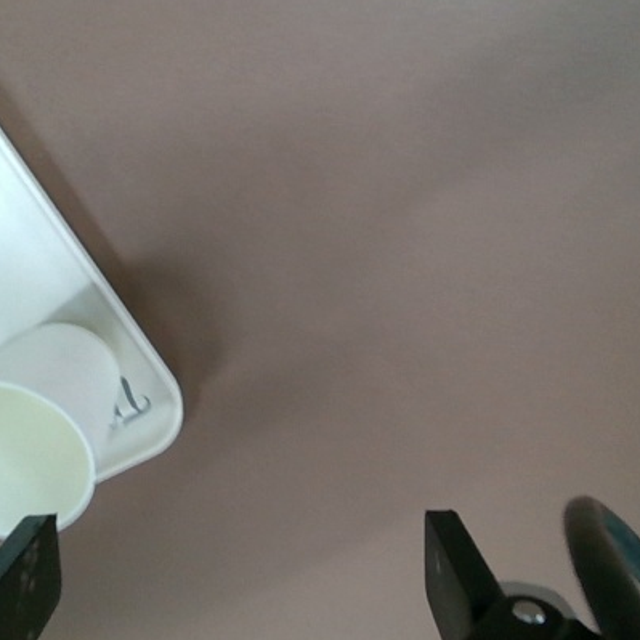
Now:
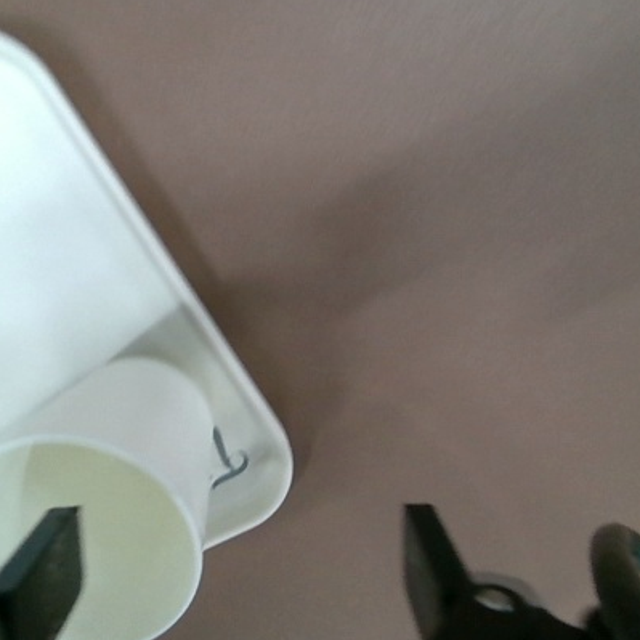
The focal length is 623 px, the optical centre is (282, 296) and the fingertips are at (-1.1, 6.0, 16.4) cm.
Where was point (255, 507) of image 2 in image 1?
[153, 441]
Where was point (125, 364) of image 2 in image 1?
[50, 329]
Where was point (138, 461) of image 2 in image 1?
[58, 406]
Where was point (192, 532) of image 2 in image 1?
[90, 463]
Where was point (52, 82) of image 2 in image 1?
out of view
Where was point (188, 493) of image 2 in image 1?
[92, 432]
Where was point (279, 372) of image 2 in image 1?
[173, 335]
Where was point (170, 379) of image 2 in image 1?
[85, 341]
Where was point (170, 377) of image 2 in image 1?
[85, 339]
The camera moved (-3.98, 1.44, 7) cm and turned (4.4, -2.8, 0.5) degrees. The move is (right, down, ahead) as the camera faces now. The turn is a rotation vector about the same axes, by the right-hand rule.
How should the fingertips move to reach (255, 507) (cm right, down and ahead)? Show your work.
Same point in image 1: (153, 441)
Lens distortion: small
With the camera's turn undone = (153, 441) rotated by (-4.4, 2.8, -0.5) degrees = (184, 492)
Shift in x = 184 - 255 = -71 px
Pixels from centre = 184 - 282 = -98 px
Depth = (focal length * move right - pixels from centre * move ahead) / shift = (623 * (-3.98) - (-98) * 7) / (-71) = (-2479.54 - (-686)) / (-71) = -1793.54 / (-71) = 25.3 cm
Right of the camera = (x - centre x) * depth / focal length = (255 - 282) * 25.3 / 623 = -1.1 cm
Down from the camera = (y - centre y) * depth / focal length = (507 - 296) * 25.3 / 623 = 8.6 cm
Offset = (right, down, depth) - fingertips = (-1.1, 8.6, 25.3) - (-1.1, 6.0, 16.4) = (0.0, 2.6, 8.9) cm
Is that point where the fingertips would close? no
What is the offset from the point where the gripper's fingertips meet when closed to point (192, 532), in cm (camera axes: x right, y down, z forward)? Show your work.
Same point in image 1: (90, 463)
Lens distortion: small
With the camera's turn undone = (90, 463) rotated by (-4.4, 2.8, -0.5) degrees = (120, 514)
Shift in x = 120 - 192 = -72 px
Pixels from centre = 120 - 282 = -162 px
Depth = (focal length * move right - pixels from centre * move ahead) / shift = (623 * (-3.98) - (-162) * 7) / (-72) = (-2479.54 - (-1134)) / (-72) = -1345.54 / (-72) = 18.7 cm
Right of the camera = (x - centre x) * depth / focal length = (192 - 282) * 18.7 / 623 = -2.7 cm
Down from the camera = (y - centre y) * depth / focal length = (532 - 296) * 18.7 / 623 = 7.1 cm
Offset = (right, down, depth) - fingertips = (-2.7, 7.1, 18.7) - (-1.1, 6.0, 16.4) = (-1.6, 1.1, 2.3) cm
Is that point where the fingertips would close? no
